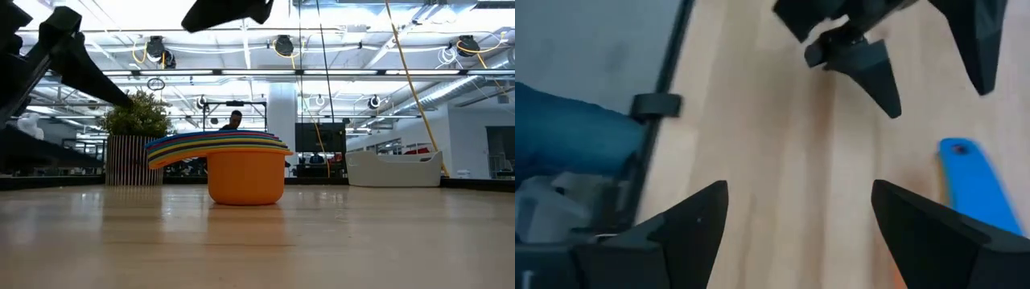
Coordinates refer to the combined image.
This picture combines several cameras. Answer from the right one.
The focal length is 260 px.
What distance is the blue handle located at [976, 187] from the robot's fingertips in millimeters? Answer: approximately 138 millimeters
